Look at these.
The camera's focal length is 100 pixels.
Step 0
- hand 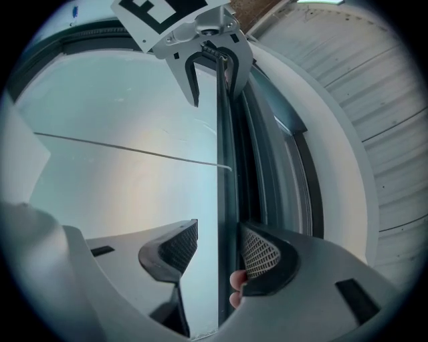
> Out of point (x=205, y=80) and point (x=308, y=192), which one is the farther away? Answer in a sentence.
Of the pair point (x=205, y=80) and point (x=308, y=192), the one farther out is point (x=308, y=192).
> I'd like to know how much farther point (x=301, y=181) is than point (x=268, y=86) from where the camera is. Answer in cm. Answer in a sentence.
With point (x=268, y=86) set to zero depth, point (x=301, y=181) sits at 19.1 cm.
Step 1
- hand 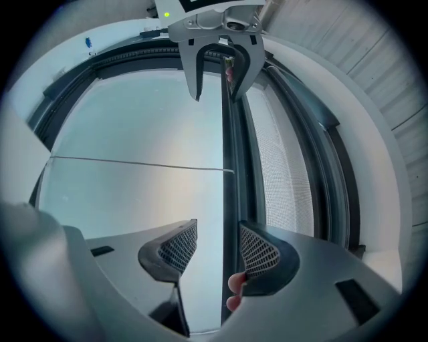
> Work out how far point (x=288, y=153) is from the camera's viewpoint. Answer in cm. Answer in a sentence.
Point (x=288, y=153) has a depth from the camera of 23.1 cm.
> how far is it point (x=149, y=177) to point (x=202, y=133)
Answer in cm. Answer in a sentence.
As the crow flies, point (x=149, y=177) to point (x=202, y=133) is 13.9 cm.
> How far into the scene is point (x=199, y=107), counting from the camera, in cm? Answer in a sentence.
By my estimate, point (x=199, y=107) is 23.1 cm from the camera.
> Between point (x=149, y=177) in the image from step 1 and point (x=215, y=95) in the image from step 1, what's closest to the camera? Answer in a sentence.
Weighing point (x=149, y=177) in the image from step 1 against point (x=215, y=95) in the image from step 1 for camera distance, the nearer is point (x=149, y=177) in the image from step 1.
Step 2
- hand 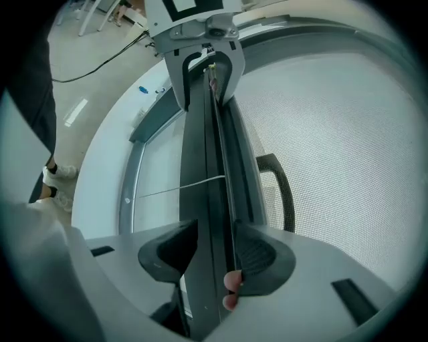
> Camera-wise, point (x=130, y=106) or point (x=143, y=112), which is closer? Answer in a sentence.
For point (x=130, y=106) versus point (x=143, y=112), closer to the camera is point (x=143, y=112).
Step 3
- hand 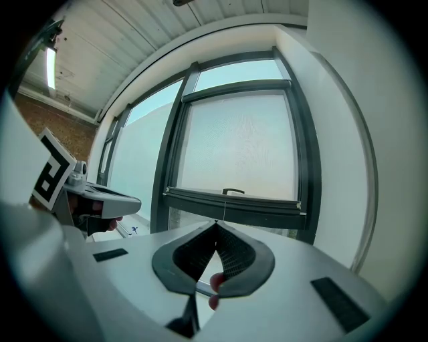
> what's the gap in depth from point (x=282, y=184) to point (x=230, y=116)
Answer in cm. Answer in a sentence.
Along the optical axis, point (x=230, y=116) lies beyond point (x=282, y=184) by 18.6 cm.
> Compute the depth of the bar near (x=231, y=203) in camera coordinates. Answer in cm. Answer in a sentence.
The bar near (x=231, y=203) sits 49.2 cm from the camera.
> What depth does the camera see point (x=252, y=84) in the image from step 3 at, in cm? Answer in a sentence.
By my estimate, point (x=252, y=84) in the image from step 3 is 53.7 cm from the camera.
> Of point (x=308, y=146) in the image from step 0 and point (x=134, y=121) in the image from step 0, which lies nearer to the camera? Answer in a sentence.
Between point (x=308, y=146) in the image from step 0 and point (x=134, y=121) in the image from step 0, the one closer to the camera is point (x=134, y=121) in the image from step 0.
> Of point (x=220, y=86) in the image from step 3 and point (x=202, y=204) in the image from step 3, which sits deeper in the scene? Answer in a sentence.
For point (x=220, y=86) in the image from step 3 versus point (x=202, y=204) in the image from step 3, the deeper object is point (x=220, y=86) in the image from step 3.
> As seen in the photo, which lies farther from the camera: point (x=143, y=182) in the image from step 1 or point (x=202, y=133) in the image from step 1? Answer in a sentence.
Comparing point (x=143, y=182) in the image from step 1 with point (x=202, y=133) in the image from step 1, the object at greater depth is point (x=202, y=133) in the image from step 1.
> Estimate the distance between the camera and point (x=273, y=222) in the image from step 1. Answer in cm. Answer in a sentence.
The depth of point (x=273, y=222) in the image from step 1 is 18.5 cm.
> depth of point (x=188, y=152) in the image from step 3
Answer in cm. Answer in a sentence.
The range from the camera to point (x=188, y=152) in the image from step 3 is 73.8 cm.
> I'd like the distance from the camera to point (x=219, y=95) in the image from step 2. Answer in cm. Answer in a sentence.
The distance between the lens and point (x=219, y=95) in the image from step 2 is 14.5 cm.
